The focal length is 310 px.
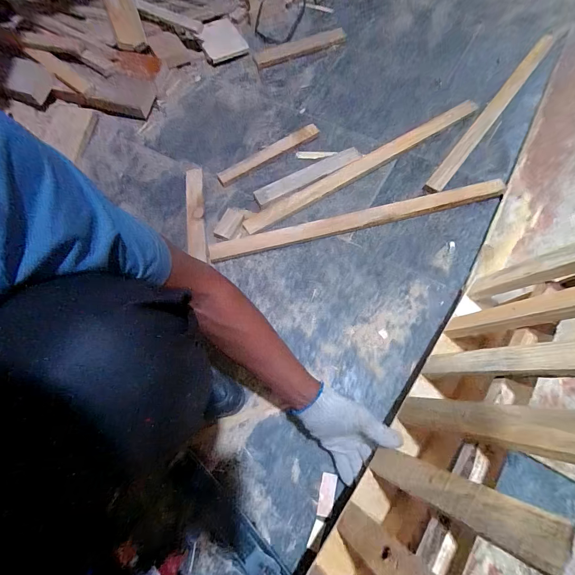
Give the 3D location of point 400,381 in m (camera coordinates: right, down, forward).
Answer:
(0.204, 0.170, 0.563)

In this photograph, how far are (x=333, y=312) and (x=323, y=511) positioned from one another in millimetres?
335

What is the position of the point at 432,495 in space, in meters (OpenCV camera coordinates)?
(0.152, 0.218, 0.328)

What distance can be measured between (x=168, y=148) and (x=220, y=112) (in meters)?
0.179

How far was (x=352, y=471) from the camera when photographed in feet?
1.625

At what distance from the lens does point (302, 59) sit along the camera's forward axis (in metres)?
0.928

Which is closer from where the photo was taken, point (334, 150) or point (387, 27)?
point (334, 150)

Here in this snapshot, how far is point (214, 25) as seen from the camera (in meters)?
0.987

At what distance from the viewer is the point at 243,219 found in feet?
2.329

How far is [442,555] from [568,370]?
0.714 feet

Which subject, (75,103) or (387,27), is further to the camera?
(387,27)

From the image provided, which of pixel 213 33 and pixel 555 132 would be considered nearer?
pixel 555 132

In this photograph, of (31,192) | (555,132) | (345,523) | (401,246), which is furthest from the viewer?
(555,132)

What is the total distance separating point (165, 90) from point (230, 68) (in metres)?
0.205

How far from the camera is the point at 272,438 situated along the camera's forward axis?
1.786ft

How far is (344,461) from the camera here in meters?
0.496

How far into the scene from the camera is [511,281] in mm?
480

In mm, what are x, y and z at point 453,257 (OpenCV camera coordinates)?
(348, -64, 655)

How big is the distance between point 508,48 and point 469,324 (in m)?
0.901

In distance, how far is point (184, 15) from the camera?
931 mm

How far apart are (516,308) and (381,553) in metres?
0.335

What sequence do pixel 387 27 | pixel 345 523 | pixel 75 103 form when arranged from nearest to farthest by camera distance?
pixel 345 523
pixel 75 103
pixel 387 27

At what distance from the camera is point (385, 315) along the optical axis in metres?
0.618
